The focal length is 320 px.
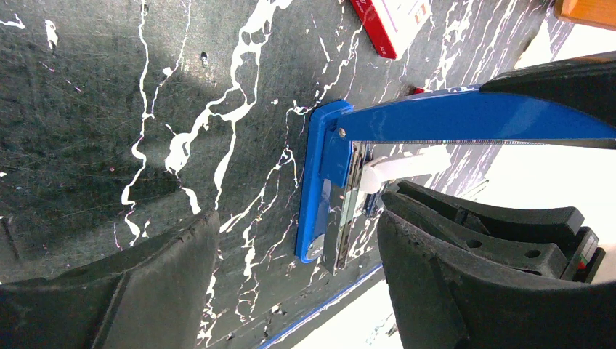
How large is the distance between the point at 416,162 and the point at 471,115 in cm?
10.3

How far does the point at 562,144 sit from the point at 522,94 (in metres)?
0.02

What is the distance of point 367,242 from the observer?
0.40 m

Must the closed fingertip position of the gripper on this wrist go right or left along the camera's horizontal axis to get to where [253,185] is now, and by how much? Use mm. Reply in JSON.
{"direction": "left", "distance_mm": 28}

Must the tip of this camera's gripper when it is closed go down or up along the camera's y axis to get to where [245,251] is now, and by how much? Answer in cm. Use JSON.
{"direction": "down", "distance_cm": 3.5}

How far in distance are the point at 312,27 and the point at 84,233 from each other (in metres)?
0.14

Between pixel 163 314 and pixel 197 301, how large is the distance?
0.095 ft

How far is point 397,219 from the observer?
12.6cm

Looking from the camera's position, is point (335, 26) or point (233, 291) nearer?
point (335, 26)

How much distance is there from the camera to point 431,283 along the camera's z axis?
0.09 meters

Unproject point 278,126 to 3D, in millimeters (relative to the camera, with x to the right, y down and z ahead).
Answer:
(-14, -30, 182)

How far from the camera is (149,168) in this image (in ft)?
0.46

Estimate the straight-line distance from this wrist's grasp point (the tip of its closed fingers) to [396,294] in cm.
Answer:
5.5

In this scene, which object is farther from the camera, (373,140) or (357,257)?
(357,257)

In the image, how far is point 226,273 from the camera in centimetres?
22.1

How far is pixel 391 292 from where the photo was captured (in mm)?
126

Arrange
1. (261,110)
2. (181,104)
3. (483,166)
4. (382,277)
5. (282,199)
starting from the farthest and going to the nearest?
(483,166) > (382,277) > (282,199) > (261,110) > (181,104)

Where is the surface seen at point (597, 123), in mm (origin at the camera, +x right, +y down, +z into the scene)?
(96, -18, 101)

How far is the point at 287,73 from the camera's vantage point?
16.6 centimetres

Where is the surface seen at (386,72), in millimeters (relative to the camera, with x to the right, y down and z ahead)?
(61, -77, 230)

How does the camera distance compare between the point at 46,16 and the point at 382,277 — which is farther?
the point at 382,277

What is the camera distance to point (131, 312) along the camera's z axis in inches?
2.87

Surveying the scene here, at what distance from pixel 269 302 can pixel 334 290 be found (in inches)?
5.52

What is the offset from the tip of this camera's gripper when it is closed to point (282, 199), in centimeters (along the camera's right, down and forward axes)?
(-1.1, -0.2, 7.3)

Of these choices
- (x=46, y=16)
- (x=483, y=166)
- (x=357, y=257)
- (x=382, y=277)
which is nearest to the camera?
(x=46, y=16)

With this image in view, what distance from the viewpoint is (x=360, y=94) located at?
22.2 centimetres

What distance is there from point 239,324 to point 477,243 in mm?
205
